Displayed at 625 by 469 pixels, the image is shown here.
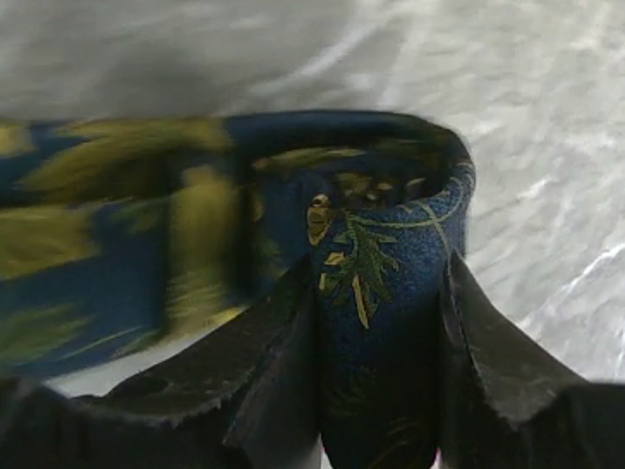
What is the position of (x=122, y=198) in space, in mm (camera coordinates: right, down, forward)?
(-40, -8, 151)

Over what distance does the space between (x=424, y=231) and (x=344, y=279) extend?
1.6 cm

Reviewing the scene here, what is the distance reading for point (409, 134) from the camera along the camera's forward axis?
0.17m

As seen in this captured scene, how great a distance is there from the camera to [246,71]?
158 mm

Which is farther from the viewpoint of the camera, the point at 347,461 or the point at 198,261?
the point at 198,261

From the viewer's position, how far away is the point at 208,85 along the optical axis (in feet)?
0.51

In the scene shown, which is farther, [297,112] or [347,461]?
[297,112]

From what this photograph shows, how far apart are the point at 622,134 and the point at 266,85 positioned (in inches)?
7.39

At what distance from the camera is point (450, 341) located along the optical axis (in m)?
0.09

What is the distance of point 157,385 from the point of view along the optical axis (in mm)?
80

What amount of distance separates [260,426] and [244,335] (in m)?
0.02

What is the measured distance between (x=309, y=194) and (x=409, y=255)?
3.3 cm

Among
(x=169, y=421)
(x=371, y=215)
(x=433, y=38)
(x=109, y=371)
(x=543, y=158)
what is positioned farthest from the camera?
(x=543, y=158)

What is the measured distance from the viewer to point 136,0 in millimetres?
137

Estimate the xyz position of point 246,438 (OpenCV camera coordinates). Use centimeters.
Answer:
(-0.7, 2.1, 7.4)

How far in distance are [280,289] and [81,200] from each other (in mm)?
52

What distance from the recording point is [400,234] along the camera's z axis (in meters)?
0.12

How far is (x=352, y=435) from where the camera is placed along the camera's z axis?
0.12 m

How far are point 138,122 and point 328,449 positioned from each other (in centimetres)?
7.7

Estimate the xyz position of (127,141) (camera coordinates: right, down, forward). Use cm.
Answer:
(-3.8, -2.0, 14.6)

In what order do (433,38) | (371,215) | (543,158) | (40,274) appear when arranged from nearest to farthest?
(371,215) → (40,274) → (433,38) → (543,158)

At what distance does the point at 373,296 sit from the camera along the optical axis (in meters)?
0.12

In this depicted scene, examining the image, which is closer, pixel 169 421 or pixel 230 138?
pixel 169 421
